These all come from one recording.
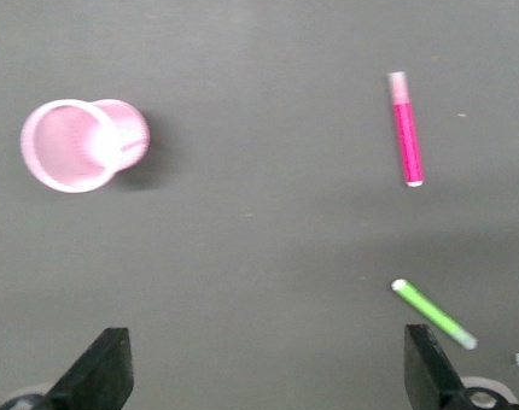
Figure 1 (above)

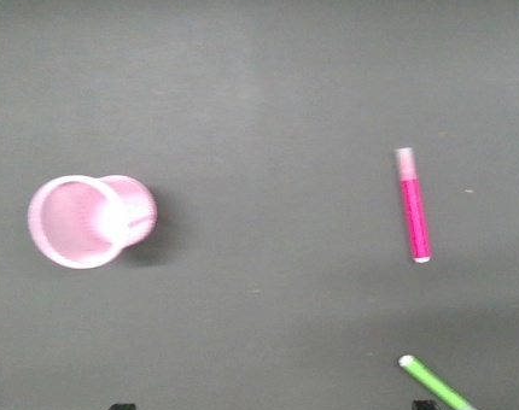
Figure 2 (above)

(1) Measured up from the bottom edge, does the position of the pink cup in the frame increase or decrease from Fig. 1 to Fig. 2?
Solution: decrease
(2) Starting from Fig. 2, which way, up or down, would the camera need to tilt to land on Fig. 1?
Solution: down
